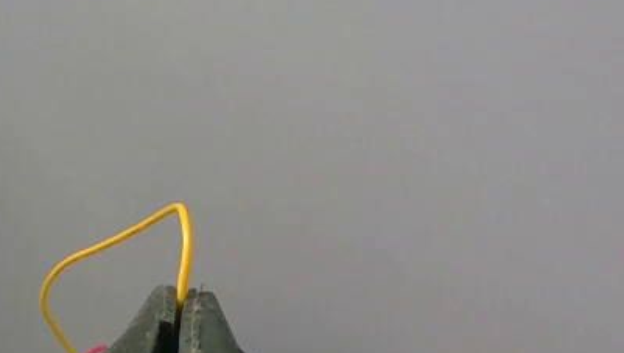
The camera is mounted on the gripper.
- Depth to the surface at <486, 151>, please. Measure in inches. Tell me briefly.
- I'd estimate 16.2 inches.
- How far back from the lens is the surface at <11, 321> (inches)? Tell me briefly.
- It's roughly 29.5 inches from the lens.
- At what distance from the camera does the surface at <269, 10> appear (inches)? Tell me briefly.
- It's 17.4 inches away.
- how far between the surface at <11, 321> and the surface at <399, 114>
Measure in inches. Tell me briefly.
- 22.0 inches or so.
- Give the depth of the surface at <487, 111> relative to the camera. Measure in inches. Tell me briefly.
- Maybe 15.8 inches.
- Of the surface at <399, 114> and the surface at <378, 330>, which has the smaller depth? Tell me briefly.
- The surface at <399, 114>, it seems.
